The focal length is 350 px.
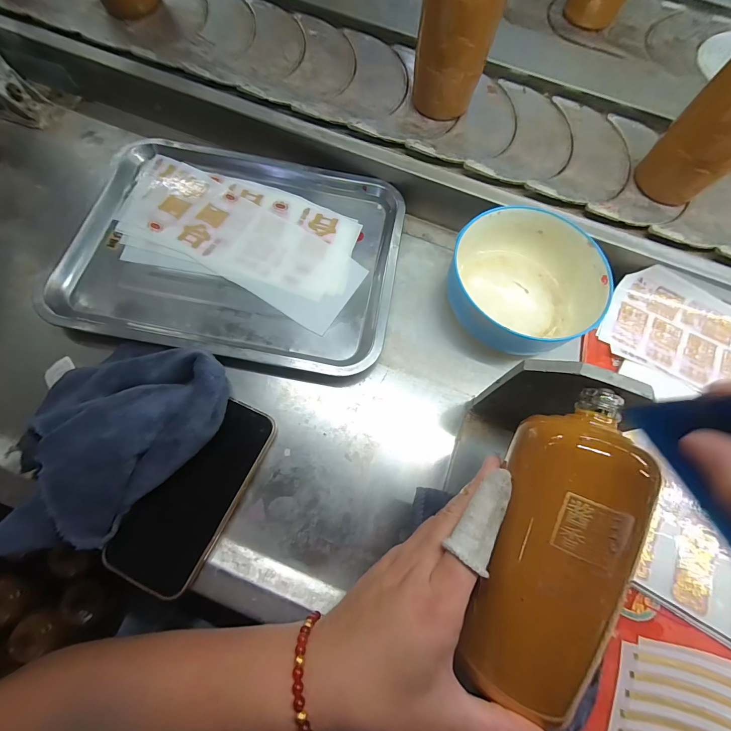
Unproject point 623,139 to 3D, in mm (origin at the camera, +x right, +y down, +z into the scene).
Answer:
(338, -296, 456)

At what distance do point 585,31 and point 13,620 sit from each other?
1.391 meters

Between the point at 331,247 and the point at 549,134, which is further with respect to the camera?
the point at 549,134

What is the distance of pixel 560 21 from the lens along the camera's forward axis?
53.4cm

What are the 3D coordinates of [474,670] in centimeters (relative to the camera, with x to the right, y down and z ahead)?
(6.4, 17.9, 20.4)

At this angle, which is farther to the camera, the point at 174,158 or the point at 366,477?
the point at 174,158

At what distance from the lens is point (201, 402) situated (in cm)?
28.1

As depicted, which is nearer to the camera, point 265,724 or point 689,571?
point 265,724

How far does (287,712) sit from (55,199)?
2.023ft

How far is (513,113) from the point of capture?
0.466 m

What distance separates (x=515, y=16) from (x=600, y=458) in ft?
2.283

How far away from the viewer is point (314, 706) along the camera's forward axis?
0.611 ft

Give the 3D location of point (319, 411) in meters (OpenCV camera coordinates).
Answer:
(-0.045, 0.045, 0.342)

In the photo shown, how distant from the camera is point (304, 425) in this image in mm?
336

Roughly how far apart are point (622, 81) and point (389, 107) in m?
0.325

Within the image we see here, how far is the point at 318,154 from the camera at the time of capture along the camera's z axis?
1.408ft

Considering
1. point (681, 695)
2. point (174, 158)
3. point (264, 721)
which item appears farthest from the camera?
point (174, 158)

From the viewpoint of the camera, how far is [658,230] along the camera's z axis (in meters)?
0.403

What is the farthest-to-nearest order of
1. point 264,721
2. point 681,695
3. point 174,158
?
point 174,158, point 681,695, point 264,721

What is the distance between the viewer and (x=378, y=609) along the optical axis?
7.86 inches

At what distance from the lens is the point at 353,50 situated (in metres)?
0.494

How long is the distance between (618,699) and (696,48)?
2.797 feet

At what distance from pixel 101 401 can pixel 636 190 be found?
0.620 m
